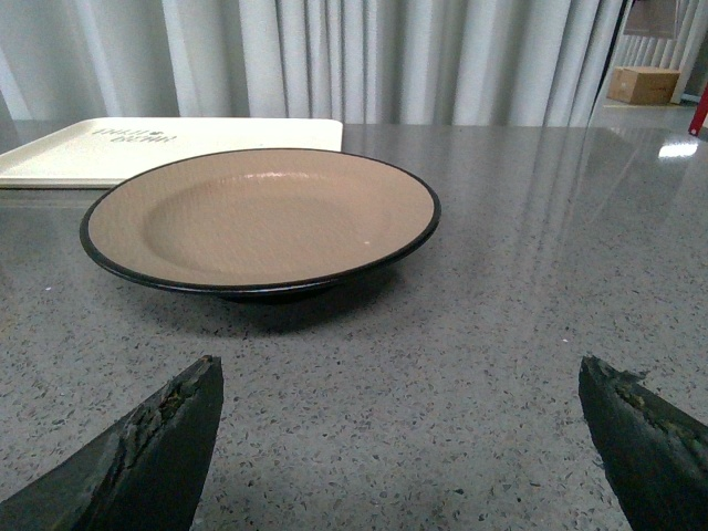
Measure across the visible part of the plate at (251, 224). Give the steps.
Actual size ≈ 20.6 cm
Edges: (81, 236), (439, 211)
Size in pixels = √((439 - 81)² + (236 - 211)²) = 359 px
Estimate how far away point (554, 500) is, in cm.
16.5
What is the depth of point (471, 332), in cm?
25.1
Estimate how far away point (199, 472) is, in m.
0.089
